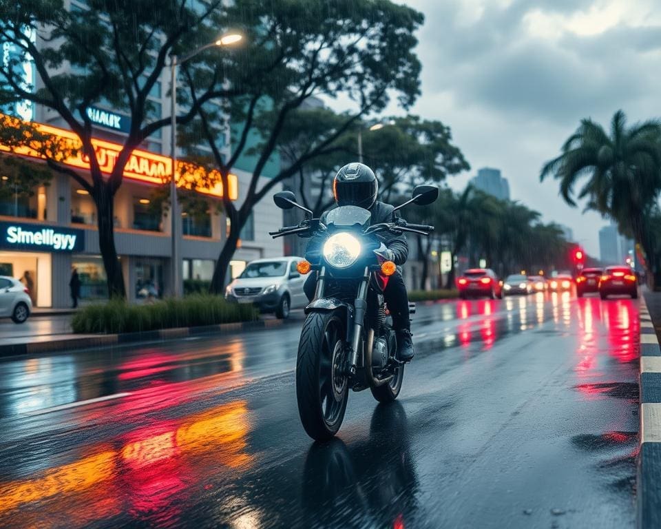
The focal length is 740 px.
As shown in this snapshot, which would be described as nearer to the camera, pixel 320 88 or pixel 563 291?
pixel 320 88

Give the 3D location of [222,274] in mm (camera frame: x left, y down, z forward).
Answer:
(3703, 341, 25312)

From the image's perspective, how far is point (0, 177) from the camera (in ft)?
66.5

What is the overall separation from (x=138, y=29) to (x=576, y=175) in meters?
24.0

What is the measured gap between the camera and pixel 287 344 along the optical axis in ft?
40.7

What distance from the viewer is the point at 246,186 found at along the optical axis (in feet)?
173

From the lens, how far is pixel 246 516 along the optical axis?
3.17 meters

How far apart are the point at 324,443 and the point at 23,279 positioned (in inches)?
1225

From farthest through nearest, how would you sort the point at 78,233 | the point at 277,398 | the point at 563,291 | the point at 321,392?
the point at 563,291 → the point at 78,233 → the point at 277,398 → the point at 321,392

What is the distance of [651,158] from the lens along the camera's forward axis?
34562mm

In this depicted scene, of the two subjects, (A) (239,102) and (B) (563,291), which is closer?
(A) (239,102)

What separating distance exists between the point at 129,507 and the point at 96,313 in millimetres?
13433

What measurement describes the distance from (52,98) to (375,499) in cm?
2086

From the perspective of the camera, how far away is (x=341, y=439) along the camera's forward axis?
470cm

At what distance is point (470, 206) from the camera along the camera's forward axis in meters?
51.9

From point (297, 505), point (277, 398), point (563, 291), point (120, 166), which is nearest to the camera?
point (297, 505)

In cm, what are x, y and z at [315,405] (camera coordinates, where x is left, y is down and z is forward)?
(9, 83, 435)

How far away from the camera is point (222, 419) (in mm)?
5453

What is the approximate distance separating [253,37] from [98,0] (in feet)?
17.6

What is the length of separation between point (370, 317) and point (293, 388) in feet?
6.92

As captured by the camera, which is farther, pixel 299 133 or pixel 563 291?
pixel 563 291

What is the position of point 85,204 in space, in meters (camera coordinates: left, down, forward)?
(12.13, -2.95, 36.75)

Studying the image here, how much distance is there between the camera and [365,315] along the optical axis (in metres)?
5.11
